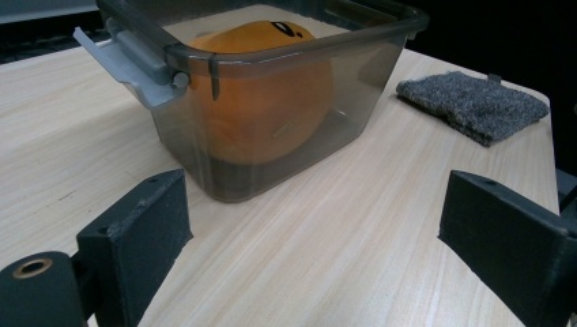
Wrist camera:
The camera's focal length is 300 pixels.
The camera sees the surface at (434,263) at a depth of 218 mm.
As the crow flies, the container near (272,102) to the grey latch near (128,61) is 93 mm.
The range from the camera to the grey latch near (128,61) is 183 mm.
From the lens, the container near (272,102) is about 186 mm away.
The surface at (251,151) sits 206 mm from the camera.
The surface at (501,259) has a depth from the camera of 63 mm.
